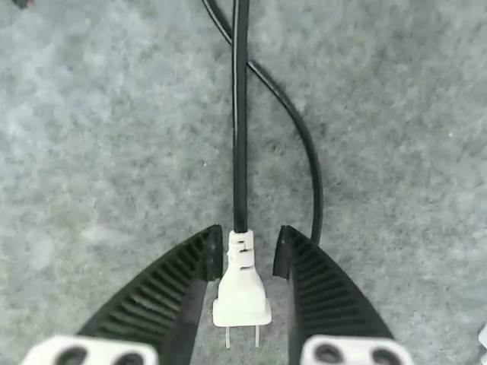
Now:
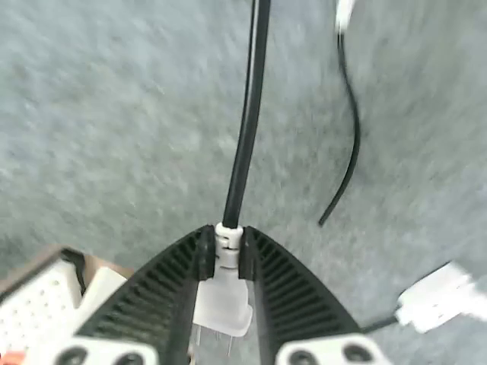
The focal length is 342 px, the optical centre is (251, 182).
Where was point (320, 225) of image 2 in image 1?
hidden
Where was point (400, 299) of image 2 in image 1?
[479, 339]
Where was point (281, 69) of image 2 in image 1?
[134, 87]
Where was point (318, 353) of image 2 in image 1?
on the gripper
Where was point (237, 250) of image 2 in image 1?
moved
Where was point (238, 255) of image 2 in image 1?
moved
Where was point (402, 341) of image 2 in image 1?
out of view
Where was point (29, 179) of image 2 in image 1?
out of view
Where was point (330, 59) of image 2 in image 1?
[206, 39]
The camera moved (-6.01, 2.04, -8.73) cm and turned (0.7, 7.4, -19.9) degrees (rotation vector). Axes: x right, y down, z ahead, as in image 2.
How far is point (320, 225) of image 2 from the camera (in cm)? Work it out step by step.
Match in image 1: hidden, so can't triangulate
Depth by eye ≈ 24.1 cm
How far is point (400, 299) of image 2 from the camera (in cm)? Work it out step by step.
Match in image 1: (479, 339)
Lens distortion: small
Without the rotation = (479, 339) rotated by (-0.7, -7.4, 19.9) degrees = (360, 391)
Parallax in y = 391 − 299 = 92 px
Pixels from centre = 391 − 182 = 209 px
Depth = (focal length × move down − pixels from centre × move ahead) ÷ parallax = (342 × 2.04 − 209 × (-8.73)) ÷ 92 = (697.68 − (-1824.57)) ÷ 92 = 2522.25 ÷ 92 = 27.4 cm
